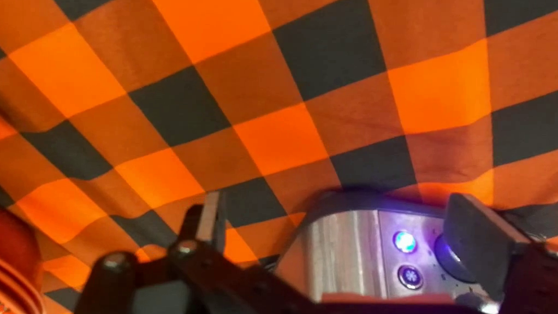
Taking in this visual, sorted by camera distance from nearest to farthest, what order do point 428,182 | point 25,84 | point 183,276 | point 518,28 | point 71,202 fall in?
point 183,276, point 518,28, point 25,84, point 428,182, point 71,202

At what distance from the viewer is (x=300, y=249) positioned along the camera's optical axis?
0.719ft

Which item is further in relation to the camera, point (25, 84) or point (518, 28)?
point (25, 84)

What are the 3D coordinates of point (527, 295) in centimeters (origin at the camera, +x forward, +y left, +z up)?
(9.3, -5.6, -3.1)

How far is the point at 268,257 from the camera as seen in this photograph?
28.2 centimetres

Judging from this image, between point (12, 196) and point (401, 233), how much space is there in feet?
0.74

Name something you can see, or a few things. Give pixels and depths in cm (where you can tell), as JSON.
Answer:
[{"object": "control panel", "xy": [426, 228], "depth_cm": 20.4}, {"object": "round dark knob", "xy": [447, 262]}, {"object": "lit button", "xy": [404, 241], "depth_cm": 19.7}, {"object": "marked button", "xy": [410, 277], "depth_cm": 18.7}]

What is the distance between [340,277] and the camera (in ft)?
0.63

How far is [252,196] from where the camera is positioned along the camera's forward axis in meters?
0.24

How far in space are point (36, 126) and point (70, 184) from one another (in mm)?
43

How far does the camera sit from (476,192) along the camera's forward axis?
22.4 centimetres

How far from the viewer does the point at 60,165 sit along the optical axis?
0.23 metres

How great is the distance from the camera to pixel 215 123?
0.20 metres

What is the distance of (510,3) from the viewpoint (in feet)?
0.51

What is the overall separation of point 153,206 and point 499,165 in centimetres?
19.8

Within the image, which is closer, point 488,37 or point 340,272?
point 488,37

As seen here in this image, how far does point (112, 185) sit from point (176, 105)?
0.08 m

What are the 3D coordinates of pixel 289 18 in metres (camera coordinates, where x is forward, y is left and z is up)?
(0.162, -0.004, 0.055)
